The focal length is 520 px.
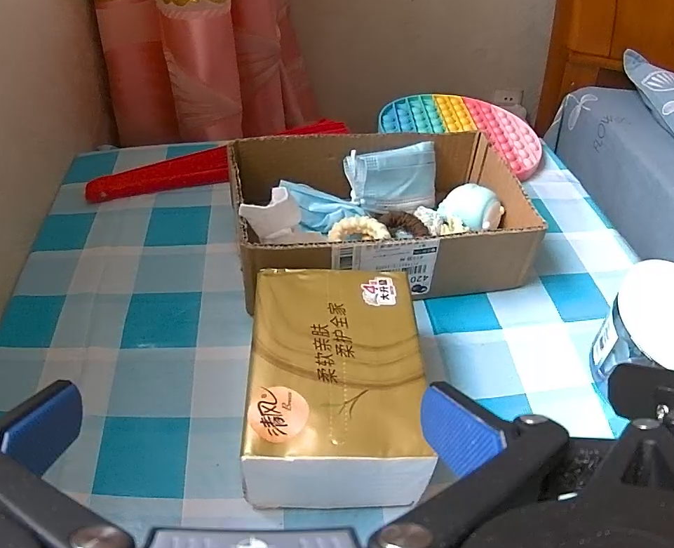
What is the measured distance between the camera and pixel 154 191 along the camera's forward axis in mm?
485

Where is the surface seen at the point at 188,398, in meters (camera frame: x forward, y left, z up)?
(0.319, 0.094, -0.080)

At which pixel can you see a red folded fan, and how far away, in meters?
(152,180), 0.480 meters

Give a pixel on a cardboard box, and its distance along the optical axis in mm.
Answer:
(468, 268), 378 mm

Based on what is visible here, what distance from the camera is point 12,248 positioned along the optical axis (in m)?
0.38

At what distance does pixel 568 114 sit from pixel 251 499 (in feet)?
3.66

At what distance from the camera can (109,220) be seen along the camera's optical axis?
0.45 m

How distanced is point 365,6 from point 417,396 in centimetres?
107.4

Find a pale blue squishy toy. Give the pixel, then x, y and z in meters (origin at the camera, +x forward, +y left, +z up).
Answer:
(468,204), at (0.409, -0.107, 0.055)

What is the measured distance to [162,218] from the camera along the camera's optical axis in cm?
45.4

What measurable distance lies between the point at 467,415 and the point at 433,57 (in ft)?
4.07

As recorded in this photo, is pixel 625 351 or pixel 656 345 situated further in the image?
pixel 625 351

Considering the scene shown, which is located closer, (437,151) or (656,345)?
(656,345)

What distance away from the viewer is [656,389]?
0.14 metres

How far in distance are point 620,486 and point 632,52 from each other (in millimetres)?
1270

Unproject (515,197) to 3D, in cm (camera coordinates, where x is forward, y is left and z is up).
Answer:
(40.6, -14.7, 6.0)

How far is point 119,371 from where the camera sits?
329 mm

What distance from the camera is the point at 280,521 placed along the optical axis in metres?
0.26

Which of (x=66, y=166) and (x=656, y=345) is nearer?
(x=656, y=345)

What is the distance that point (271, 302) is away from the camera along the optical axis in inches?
11.90

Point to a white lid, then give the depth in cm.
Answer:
(672, 323), 29.1 cm

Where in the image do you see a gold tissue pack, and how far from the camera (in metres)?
[332, 373], 0.265 metres
